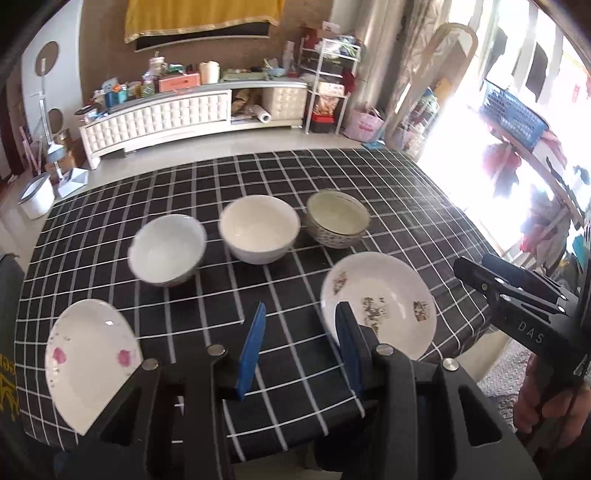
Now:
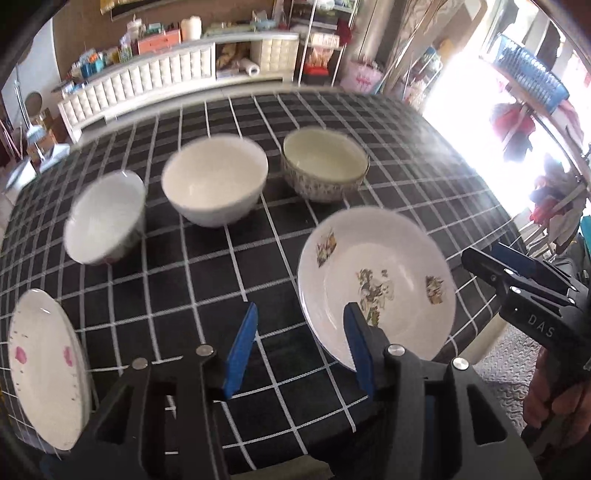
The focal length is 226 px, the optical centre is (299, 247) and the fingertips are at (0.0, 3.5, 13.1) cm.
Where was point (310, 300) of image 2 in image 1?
[329, 316]
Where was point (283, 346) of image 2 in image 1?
[308, 352]
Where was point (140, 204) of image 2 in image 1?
[202, 242]
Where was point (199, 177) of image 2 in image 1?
[246, 226]
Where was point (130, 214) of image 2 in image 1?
[194, 249]
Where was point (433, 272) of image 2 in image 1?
[419, 298]
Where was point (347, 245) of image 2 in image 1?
[354, 279]
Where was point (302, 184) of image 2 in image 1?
[322, 236]
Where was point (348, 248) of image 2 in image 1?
[354, 281]
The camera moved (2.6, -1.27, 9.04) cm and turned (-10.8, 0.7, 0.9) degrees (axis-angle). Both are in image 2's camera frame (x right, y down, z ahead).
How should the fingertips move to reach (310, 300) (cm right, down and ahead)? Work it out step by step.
In image 1: (329, 316)
Lens distortion: too large to triangulate
Estimated depth ≈ 19.4 cm
Right of the camera = (x - centre x) · depth / focal length = (310 - 299) · 19.4 / 226 = 0.9 cm
Down from the camera = (y - centre y) · depth / focal length = (300 - 247) · 19.4 / 226 = 4.5 cm
Offset = (right, down, depth) - fingertips = (0.9, 4.5, 19.4) - (0.0, 3.5, 13.1) = (0.9, 1.0, 6.3) cm
Is that point where the fingertips would close? no
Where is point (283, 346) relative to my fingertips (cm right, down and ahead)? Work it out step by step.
In image 1: (308, 352)
Lens distortion: too large to triangulate
Estimated depth ≈ 19.4 cm
Right of the camera ≈ -1.5 cm
Down from the camera ≈ 9.0 cm
Offset = (right, down, depth) - fingertips = (-1.5, 9.0, 19.4) - (0.0, 3.5, 13.1) = (-1.5, 5.5, 6.3) cm
Is that point where the fingertips would close? no
